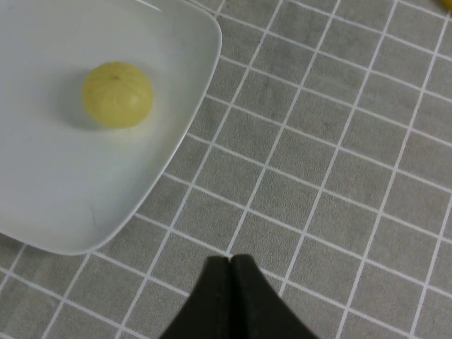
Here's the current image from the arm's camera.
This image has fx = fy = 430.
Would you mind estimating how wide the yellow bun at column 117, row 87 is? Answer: 5.4 cm.
